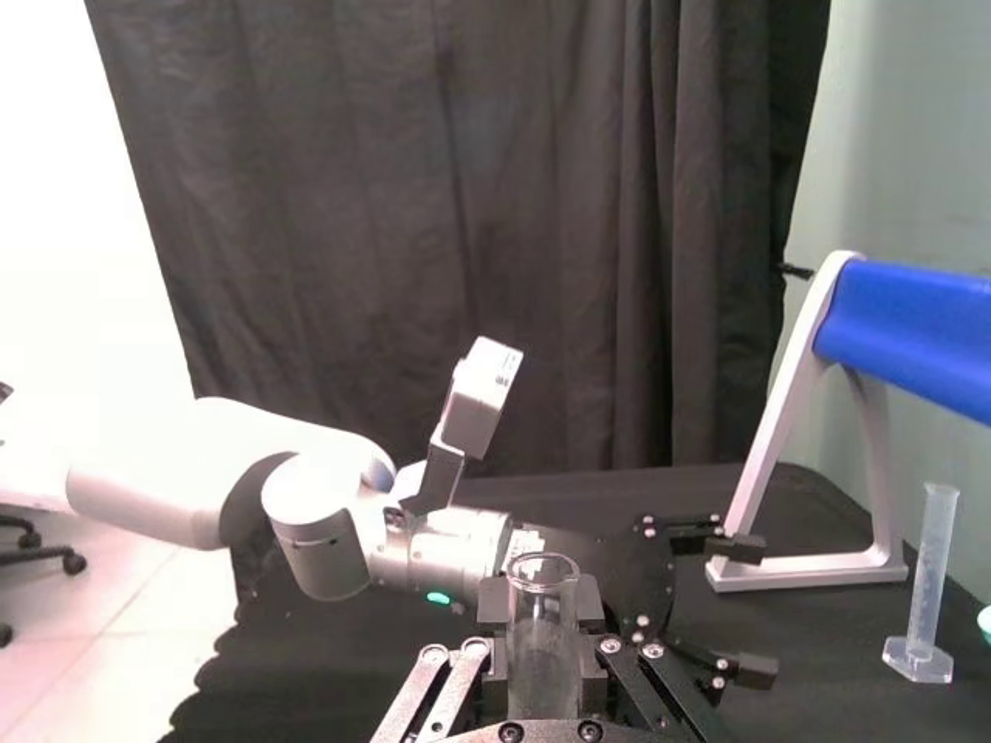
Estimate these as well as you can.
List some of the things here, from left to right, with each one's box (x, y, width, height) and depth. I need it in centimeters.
black office chair: [0, 382, 87, 267], 190.1 cm
black curtain: [87, 0, 741, 472], 116.9 cm
clear graduated cylinder: [506, 553, 75, 167], 12.8 cm
clear graduated cylinder: [883, 483, 75, 200], 41.7 cm

